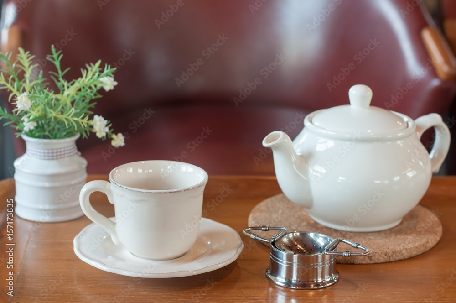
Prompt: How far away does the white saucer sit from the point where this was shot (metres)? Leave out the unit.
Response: 0.643

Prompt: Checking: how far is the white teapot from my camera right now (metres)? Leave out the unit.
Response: 0.701

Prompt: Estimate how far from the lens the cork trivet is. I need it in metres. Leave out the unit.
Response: 0.712

